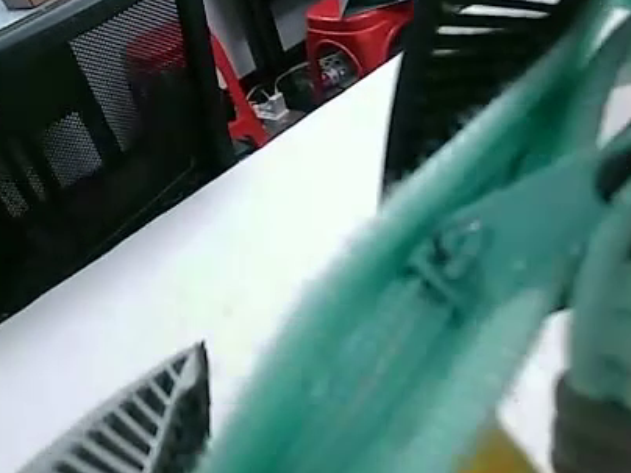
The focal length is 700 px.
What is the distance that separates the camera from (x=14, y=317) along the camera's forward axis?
561mm

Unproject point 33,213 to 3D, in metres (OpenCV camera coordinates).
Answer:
(-0.271, -0.022, 0.658)

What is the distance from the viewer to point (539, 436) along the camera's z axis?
1.140ft

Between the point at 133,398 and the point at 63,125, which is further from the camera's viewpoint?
the point at 63,125

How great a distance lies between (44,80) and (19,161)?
0.085 meters

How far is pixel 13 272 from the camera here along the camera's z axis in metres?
0.676

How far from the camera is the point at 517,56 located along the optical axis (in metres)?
0.106

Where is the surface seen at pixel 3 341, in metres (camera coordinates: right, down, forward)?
(-0.244, 0.082, 0.536)

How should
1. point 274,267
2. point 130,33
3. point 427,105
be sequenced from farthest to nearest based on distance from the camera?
point 130,33
point 274,267
point 427,105

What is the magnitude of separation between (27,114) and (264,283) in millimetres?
280

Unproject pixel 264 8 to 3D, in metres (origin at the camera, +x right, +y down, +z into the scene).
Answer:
(-0.153, -0.687, 2.117)

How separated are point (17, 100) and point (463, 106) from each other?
0.559m

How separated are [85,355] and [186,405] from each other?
1.345 feet

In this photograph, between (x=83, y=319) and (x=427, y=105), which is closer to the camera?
(x=427, y=105)

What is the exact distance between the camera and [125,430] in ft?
0.341

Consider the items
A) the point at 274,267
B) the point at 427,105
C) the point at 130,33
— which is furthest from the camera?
the point at 130,33

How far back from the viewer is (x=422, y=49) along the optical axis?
108 mm

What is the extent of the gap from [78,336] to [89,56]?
253 mm

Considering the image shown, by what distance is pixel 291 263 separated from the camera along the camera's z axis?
20.29 inches

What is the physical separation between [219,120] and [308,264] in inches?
12.16

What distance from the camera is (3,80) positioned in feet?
1.840

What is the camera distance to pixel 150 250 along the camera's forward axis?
586 mm

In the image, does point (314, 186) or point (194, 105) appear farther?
point (194, 105)
